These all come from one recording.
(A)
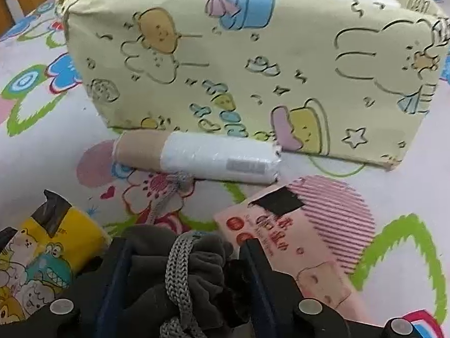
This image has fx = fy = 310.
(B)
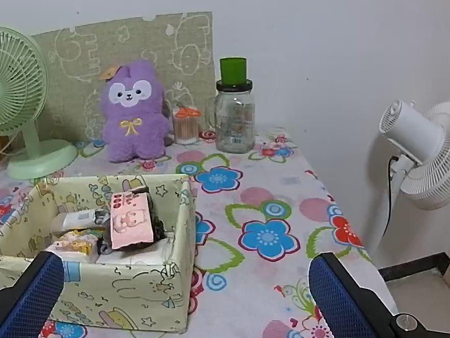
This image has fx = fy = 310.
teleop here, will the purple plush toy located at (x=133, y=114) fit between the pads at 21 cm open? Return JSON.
{"answer": true}
